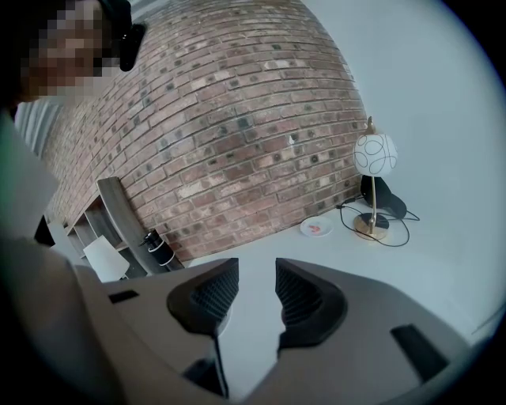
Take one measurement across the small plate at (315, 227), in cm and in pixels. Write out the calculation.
Real span ≈ 15.0 cm
Edges: (300, 226), (333, 226)
Span in pixels = 333 − 300 = 33 px
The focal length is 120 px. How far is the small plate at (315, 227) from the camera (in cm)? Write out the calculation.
Depth = focal length × real span ÷ span in pixels = 120 × 15.0 ÷ 33 = 54.5 cm
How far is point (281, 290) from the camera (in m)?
0.09
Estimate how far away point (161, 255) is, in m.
0.42
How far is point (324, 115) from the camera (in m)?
0.45
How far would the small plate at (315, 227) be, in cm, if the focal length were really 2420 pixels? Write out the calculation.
Depth = focal length × real span ÷ span in pixels = 2420 × 15.0 ÷ 33 = 1100.0 cm
